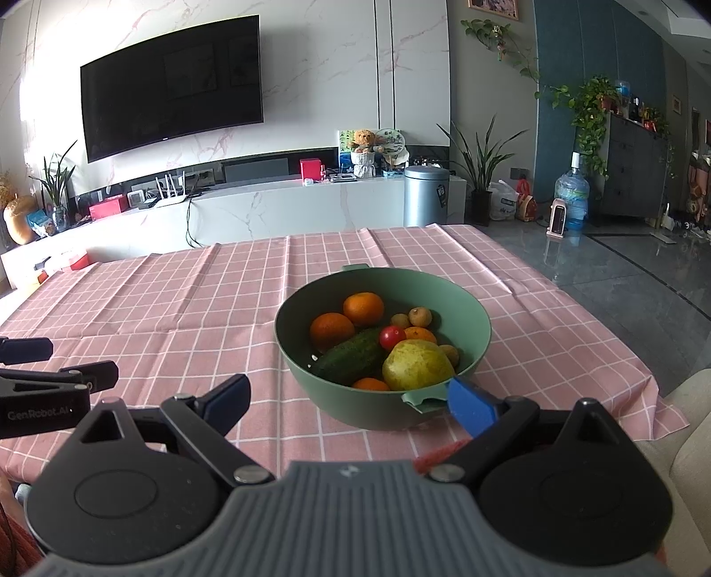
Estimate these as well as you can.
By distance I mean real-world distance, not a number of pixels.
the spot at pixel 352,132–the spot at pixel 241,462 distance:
2.05 meters
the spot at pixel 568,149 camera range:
2.07 meters
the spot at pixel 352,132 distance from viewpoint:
1.83 meters
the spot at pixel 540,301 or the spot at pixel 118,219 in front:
the spot at pixel 540,301
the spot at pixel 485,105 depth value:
1.87 meters
